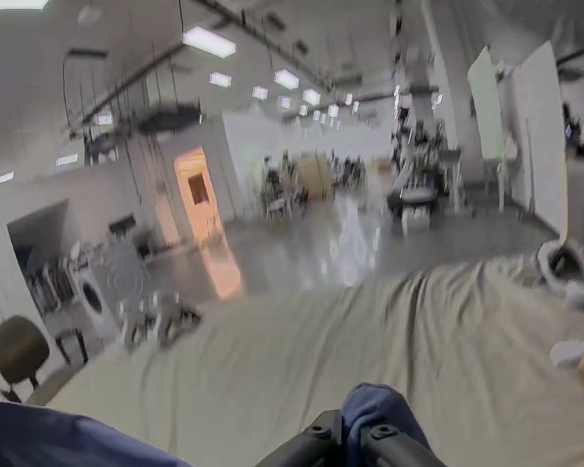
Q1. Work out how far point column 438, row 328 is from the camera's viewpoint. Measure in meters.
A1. 0.59

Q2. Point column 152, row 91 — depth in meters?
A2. 6.59

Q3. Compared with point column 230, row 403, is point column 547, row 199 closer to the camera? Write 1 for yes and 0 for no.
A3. 0

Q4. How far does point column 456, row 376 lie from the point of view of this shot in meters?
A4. 0.43

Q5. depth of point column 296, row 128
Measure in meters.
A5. 7.05

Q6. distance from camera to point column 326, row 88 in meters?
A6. 6.83

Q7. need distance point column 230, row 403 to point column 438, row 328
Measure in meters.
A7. 0.52

